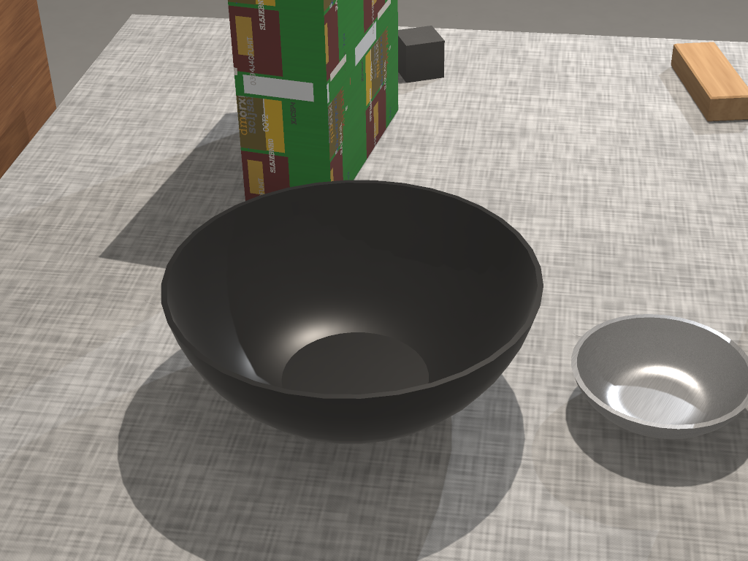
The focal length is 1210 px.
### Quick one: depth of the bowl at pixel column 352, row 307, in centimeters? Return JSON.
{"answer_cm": 70.2}

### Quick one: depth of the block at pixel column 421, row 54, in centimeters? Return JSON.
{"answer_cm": 95.7}

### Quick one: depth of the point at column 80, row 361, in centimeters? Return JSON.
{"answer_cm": 68.0}

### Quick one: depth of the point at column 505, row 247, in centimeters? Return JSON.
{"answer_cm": 65.8}

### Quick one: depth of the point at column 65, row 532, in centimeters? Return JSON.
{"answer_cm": 57.4}

